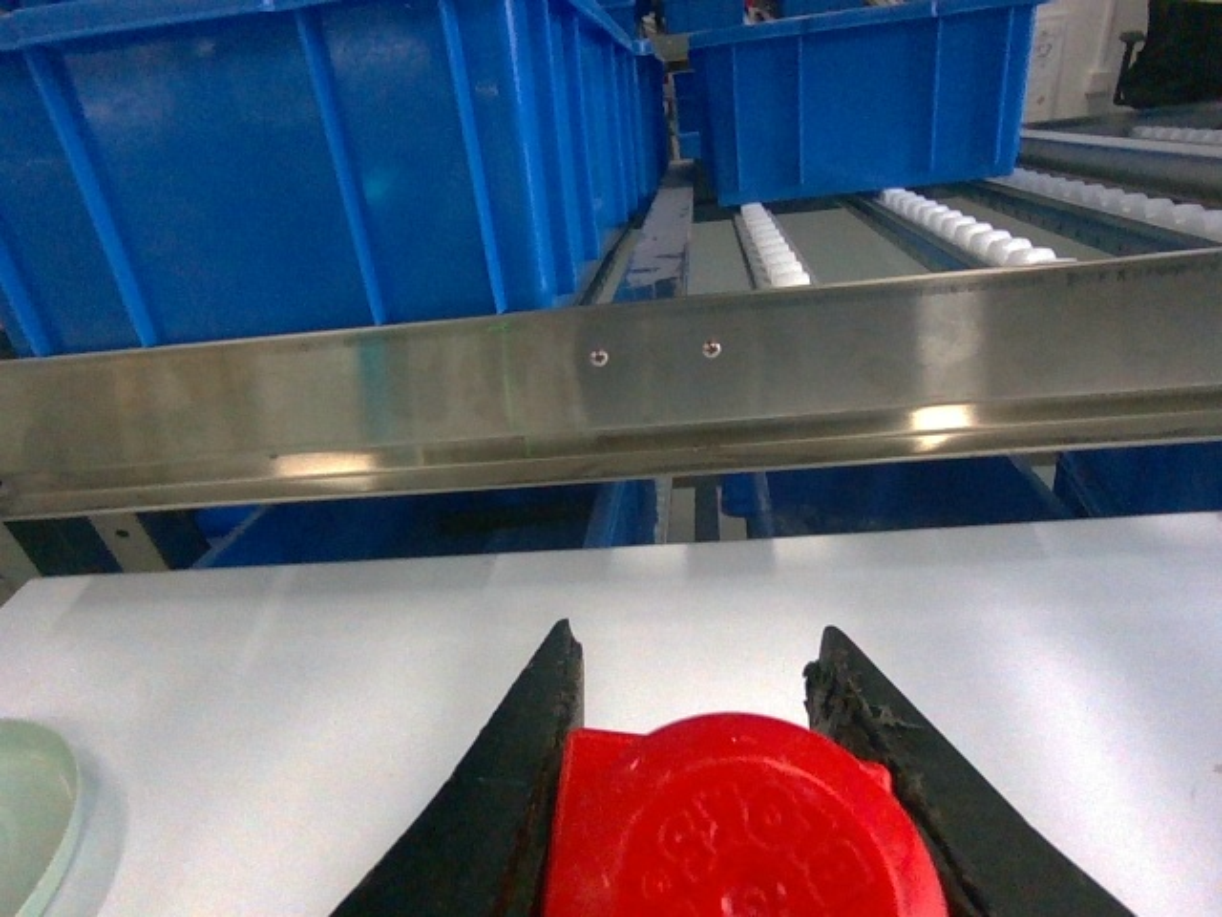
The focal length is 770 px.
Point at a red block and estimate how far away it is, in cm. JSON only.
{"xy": [736, 824], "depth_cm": 6.3}
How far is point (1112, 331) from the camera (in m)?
0.359
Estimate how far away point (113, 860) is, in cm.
36.1
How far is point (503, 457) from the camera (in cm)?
42.3
